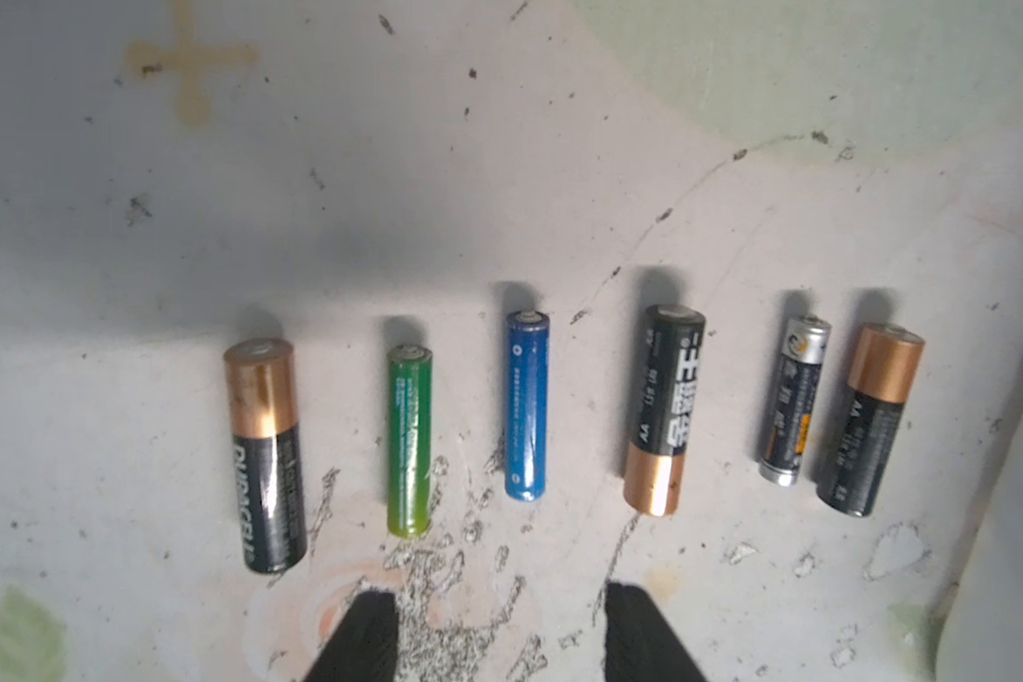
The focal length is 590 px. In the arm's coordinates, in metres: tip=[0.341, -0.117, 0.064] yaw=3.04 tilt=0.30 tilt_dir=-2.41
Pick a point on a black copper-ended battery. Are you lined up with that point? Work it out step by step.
Black copper-ended battery: pixel (660, 433)
Going straight down, the gripper lands at: (458, 422)
Error right in the picture ≈ 0.047 m
Error up in the picture ≈ 0.000 m
Picture right, in the arm's axes = (cos(yaw), sin(yaw)) = (cos(3.04), sin(3.04)) = (-0.995, 0.101)
Picture up, in the arm's axes = (-sin(yaw), cos(yaw)) = (-0.101, -0.995)
Move = error right × picture right + error up × picture up = 0.047 × (-0.995, 0.101) + 0.000 × (-0.101, -0.995) = (-0.047, 0.005) m
Goal = tip + move = (0.341, -0.117) + (-0.047, 0.005) = (0.294, -0.112) m
Distance to move = √((-0.047)² + 0.005²) = 0.047 m
Lined up (within 0.02 m)? 0.047 ≥ 0.02, so no
